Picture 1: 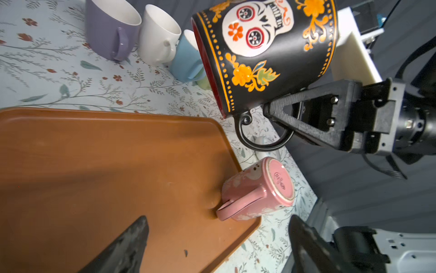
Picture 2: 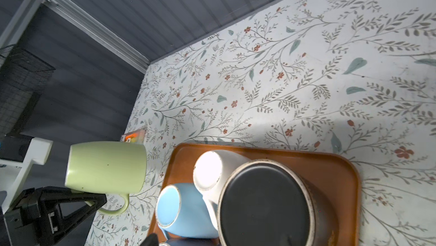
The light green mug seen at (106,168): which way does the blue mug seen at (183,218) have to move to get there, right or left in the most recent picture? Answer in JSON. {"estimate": "left"}
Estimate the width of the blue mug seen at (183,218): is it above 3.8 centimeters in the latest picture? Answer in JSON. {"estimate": true}
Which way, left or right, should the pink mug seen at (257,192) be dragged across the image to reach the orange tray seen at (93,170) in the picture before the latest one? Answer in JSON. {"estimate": "left"}
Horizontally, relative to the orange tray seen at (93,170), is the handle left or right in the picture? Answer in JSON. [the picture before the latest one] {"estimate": "right"}
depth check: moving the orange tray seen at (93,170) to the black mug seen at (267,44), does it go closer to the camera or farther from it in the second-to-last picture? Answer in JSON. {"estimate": "closer"}
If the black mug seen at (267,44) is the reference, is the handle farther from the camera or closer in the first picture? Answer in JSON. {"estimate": "farther"}
